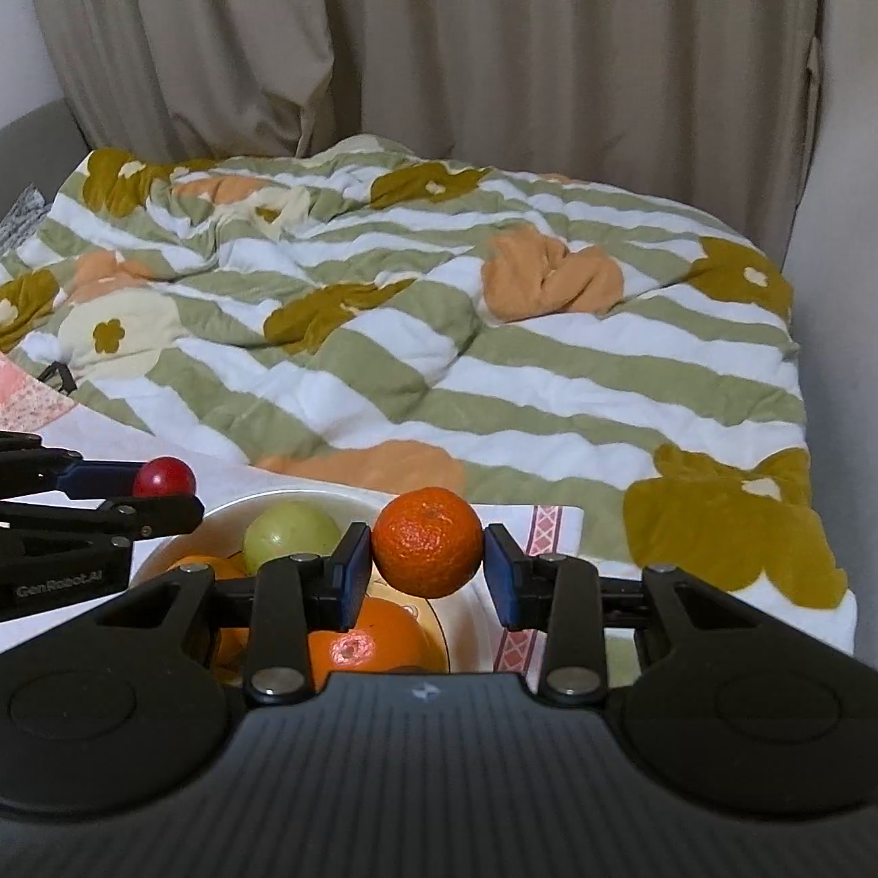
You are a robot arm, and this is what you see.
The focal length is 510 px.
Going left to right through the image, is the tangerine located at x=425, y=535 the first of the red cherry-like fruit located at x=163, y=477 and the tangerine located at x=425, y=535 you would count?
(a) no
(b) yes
a
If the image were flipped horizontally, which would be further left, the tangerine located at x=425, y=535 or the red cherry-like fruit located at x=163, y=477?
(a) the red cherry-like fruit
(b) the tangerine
b
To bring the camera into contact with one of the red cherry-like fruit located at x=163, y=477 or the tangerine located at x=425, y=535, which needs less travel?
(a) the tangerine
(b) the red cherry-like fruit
a
